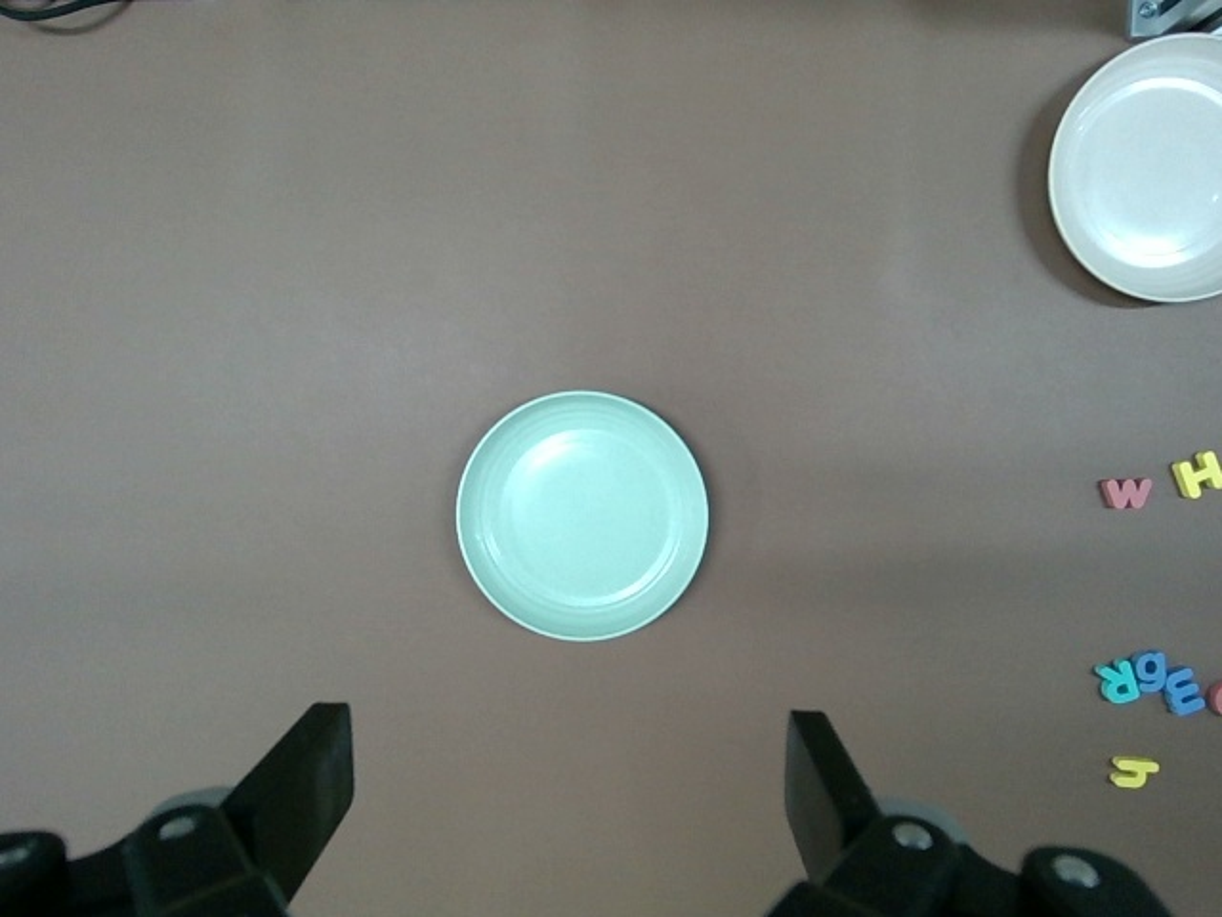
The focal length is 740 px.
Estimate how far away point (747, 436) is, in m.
0.605
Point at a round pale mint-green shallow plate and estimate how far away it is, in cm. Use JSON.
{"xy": [583, 501], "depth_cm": 60.4}
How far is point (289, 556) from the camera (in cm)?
61.8
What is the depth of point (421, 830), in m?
0.633
